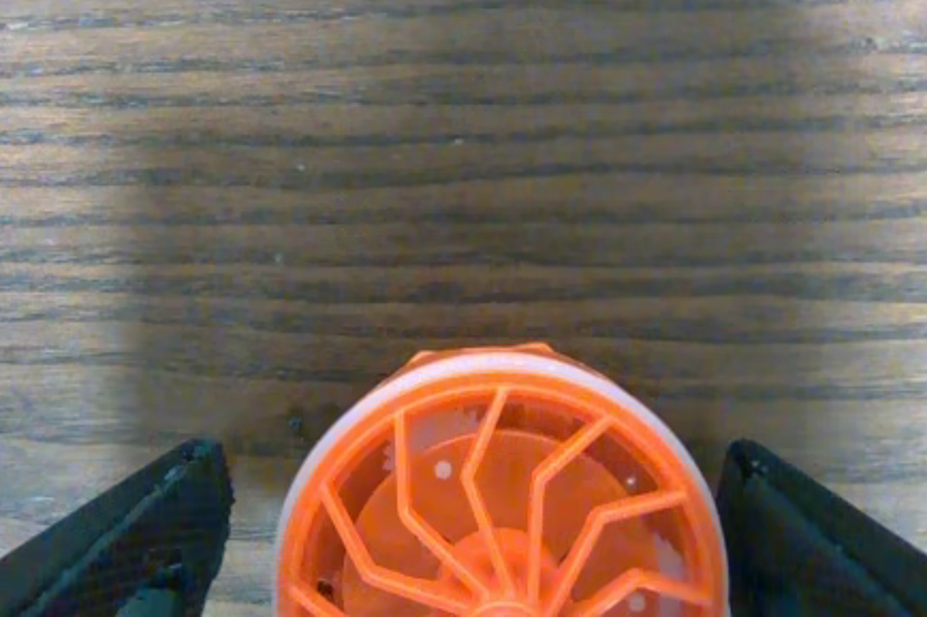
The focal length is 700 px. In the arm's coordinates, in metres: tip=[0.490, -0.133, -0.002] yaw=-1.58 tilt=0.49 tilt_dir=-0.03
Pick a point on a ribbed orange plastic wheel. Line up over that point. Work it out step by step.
Ribbed orange plastic wheel: at (500, 496)
Going straight down, the gripper lands at: (454, 479)
Offset right in the image ≈ 0.005 m
Offset up in the image ≈ 0.004 m
Image right, in the arm's axes = (cos(yaw), sin(yaw)) = (cos(-1.58), sin(-1.58)) = (-0.009, -1.000)
Image up, in the arm's axes = (-sin(yaw), cos(yaw)) = (1.000, -0.009)
Move = offset right × image right + offset up × image up = 0.005 × (-0.009, -1.000) + 0.004 × (1.000, -0.009) = (0.004, -0.005) m
Target = tip + move = (0.490, -0.133) + (0.004, -0.005) = (0.494, -0.138) m
Length of the move = √(0.004² + (-0.005)²) = 0.006 m
Already lined up (within 0.02 m)? 0.006 < 0.02, so yes
